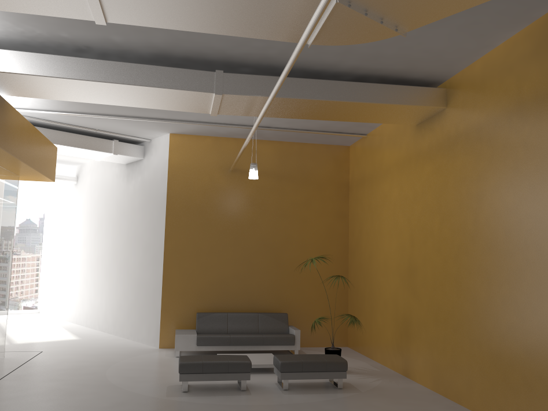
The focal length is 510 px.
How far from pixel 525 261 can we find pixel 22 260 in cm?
1535

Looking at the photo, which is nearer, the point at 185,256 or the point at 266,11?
the point at 266,11

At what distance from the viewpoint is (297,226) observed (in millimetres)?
11323

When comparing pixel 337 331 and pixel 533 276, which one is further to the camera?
pixel 337 331

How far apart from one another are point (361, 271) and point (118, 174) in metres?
6.52

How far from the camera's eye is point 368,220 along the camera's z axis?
406 inches

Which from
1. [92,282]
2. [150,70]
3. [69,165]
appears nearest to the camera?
[150,70]

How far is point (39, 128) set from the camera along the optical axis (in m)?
10.4

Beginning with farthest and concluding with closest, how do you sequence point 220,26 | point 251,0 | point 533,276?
1. point 533,276
2. point 220,26
3. point 251,0

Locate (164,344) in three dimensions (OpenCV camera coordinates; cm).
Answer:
(-224, 286, 1057)

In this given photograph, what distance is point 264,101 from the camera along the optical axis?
23.5ft

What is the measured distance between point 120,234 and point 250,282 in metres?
3.64

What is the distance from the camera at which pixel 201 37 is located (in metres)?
6.26

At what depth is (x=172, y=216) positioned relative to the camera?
1086cm

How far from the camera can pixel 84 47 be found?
21.9ft

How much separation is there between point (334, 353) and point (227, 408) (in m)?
2.71

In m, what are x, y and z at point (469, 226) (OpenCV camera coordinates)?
(2.56, 0.27, 6.68)

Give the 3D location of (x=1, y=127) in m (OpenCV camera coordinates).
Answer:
(-3.77, -1.08, 7.17)

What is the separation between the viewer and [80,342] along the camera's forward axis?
11.0m

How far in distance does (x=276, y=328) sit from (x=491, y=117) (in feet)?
20.2

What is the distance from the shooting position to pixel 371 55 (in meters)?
6.63

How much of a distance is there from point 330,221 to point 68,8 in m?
7.70

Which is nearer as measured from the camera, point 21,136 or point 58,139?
point 21,136
